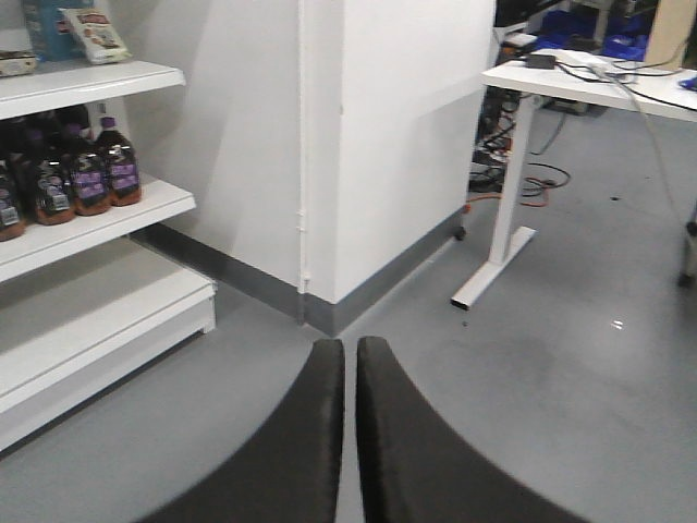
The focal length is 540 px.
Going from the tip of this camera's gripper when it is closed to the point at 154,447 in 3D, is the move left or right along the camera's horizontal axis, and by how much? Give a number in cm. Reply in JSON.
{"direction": "left", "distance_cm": 41.5}

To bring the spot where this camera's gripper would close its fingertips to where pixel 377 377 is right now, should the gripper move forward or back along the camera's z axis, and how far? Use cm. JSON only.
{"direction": "back", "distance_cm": 2.3}

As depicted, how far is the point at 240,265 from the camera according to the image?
1621 mm

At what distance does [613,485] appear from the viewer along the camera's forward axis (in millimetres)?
1160

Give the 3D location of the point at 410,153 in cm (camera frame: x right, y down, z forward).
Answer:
(18.2, -26.0, 152.6)

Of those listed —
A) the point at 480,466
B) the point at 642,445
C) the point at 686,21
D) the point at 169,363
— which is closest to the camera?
the point at 480,466

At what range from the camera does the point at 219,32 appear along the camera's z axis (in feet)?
4.278

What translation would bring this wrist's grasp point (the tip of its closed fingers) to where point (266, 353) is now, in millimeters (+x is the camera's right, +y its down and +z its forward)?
(-214, 264, 1329)

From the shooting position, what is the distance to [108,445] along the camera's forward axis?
1177 millimetres

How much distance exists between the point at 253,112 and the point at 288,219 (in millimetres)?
286

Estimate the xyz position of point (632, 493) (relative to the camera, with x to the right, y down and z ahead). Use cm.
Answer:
(60.6, 52.6, 114.7)

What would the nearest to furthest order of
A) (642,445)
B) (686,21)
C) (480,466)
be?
(480,466)
(642,445)
(686,21)

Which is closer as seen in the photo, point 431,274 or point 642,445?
point 642,445

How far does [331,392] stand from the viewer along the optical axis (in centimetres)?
9.1

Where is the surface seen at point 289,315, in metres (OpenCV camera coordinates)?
(-0.168, 0.210, 1.588)

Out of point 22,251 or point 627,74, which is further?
point 627,74

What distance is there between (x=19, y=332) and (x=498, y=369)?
1186mm

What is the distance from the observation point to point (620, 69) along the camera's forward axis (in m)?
1.497

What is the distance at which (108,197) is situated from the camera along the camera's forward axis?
1.287m

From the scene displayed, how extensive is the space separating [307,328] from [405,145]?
590 millimetres

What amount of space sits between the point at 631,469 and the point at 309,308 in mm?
873

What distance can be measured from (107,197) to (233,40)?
0.478m

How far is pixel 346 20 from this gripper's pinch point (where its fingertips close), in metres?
1.174

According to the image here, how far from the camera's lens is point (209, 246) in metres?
1.682

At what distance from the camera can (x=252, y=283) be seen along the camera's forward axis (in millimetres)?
1619

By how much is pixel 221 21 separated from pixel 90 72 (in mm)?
319

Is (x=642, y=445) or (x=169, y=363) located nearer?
(x=642, y=445)
